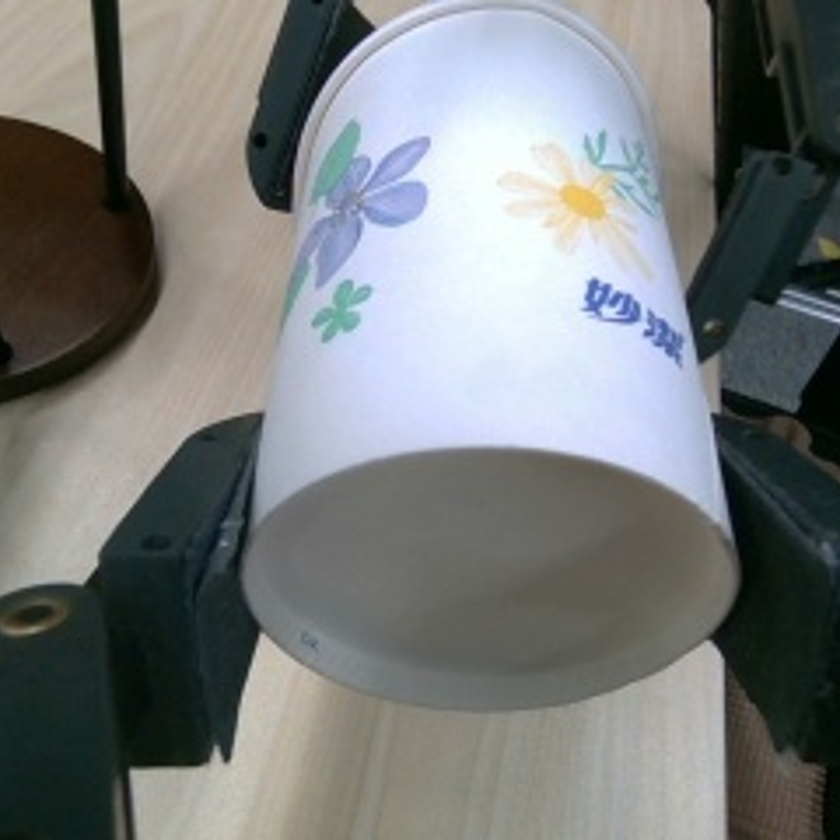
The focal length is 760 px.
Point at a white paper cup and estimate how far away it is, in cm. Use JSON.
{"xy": [491, 565], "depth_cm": 7.5}
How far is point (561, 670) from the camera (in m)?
0.09
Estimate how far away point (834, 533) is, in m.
0.07
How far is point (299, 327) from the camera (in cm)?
8.4
